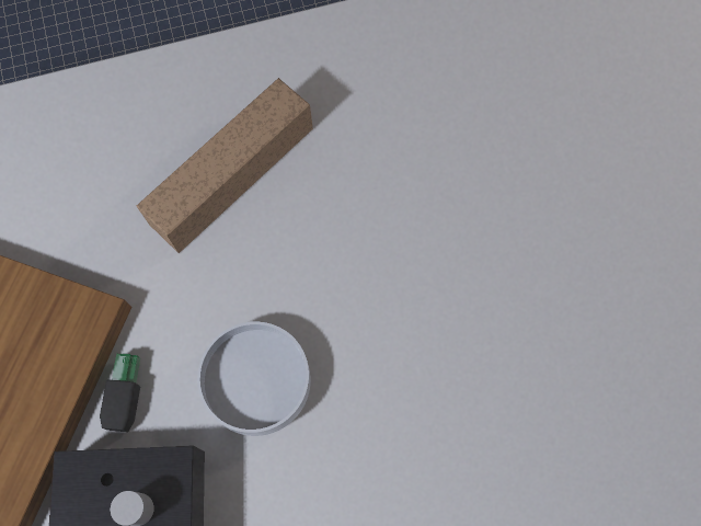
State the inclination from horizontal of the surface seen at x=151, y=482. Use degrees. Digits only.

0

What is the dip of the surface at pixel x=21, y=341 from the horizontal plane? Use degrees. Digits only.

0

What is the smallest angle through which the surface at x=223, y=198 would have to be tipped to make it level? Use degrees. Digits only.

90

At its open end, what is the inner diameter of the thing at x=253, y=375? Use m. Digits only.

0.056

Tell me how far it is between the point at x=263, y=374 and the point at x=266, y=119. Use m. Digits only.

0.143

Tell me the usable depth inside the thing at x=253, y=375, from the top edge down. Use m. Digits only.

0.012

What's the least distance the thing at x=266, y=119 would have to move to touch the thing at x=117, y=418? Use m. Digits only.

0.064

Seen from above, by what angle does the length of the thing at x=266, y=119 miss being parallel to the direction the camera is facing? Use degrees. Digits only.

47

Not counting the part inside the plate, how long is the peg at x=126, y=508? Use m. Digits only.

0.020

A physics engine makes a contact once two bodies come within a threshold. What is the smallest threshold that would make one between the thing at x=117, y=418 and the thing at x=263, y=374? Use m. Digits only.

0.034

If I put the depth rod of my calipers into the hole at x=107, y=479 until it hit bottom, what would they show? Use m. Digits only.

0.006

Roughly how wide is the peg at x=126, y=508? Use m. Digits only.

0.015

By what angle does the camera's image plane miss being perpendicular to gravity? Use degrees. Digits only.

18

